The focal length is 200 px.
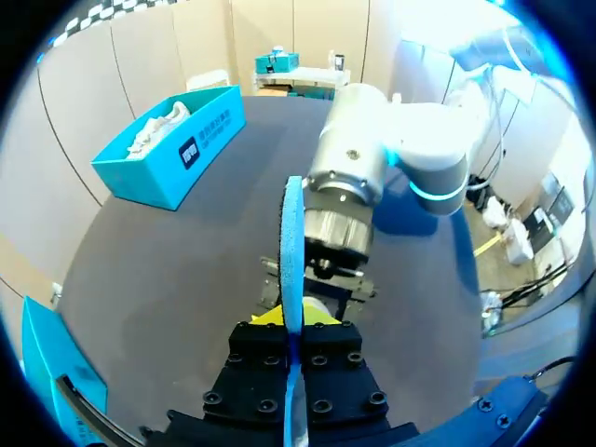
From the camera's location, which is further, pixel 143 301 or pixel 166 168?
pixel 166 168

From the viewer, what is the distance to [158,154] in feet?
0.87

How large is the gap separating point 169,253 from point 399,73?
2068 mm

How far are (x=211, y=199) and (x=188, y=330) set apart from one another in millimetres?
249

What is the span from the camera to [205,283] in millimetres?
272

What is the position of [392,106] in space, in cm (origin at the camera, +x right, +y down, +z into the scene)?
(13.0, -16.4, 20.6)

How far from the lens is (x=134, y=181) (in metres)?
0.29

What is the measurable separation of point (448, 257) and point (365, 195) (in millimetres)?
253

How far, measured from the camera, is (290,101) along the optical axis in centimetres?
67.0

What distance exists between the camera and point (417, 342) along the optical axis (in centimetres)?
21.7

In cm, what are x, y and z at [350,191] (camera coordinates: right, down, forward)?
(5.7, -3.9, 20.1)

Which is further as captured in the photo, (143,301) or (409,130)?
(143,301)

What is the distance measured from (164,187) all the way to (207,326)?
25.7cm

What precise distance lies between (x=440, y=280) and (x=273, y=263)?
291 mm

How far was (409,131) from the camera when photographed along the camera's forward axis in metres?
0.18

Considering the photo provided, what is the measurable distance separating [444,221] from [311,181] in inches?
12.98

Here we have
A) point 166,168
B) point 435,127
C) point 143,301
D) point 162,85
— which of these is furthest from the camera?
point 162,85

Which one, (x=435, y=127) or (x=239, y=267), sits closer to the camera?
(x=435, y=127)

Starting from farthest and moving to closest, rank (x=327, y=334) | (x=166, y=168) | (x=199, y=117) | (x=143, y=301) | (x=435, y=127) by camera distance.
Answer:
(x=199, y=117) → (x=166, y=168) → (x=143, y=301) → (x=435, y=127) → (x=327, y=334)

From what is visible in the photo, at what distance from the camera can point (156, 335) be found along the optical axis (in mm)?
215

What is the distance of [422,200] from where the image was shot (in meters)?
0.25

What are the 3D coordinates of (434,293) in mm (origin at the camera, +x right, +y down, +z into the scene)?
(231, 111, 258)

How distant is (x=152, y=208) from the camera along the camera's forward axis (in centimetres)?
35.7
